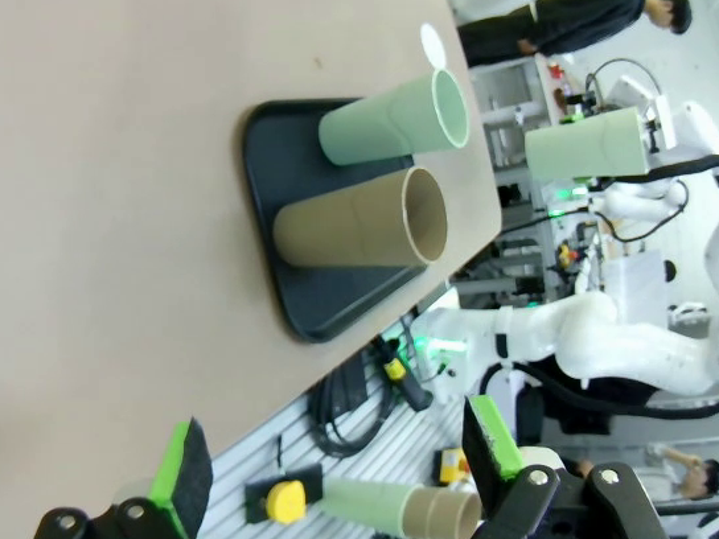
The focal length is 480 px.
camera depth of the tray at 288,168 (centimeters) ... 51.6
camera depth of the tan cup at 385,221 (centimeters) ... 38.6
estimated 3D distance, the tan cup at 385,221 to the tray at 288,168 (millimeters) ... 167
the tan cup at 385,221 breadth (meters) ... 0.072
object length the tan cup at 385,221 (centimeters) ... 16.6
